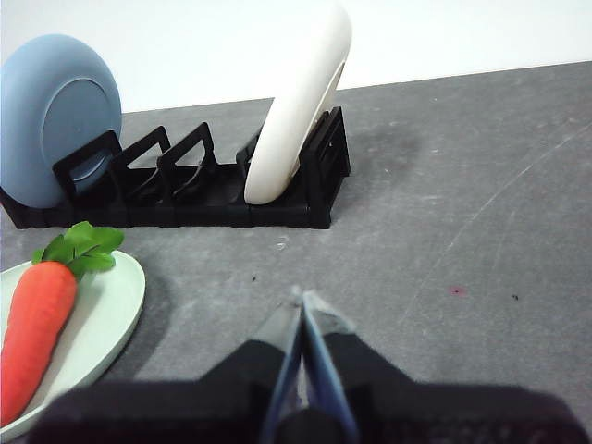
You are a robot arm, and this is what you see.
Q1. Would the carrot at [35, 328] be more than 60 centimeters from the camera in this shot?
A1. No

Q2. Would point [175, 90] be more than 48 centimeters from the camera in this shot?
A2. Yes

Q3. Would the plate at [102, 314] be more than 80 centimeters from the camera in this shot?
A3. No

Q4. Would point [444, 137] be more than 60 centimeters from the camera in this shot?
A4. No

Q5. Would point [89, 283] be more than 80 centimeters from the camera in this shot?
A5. No

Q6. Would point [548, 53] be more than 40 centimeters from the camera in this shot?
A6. Yes

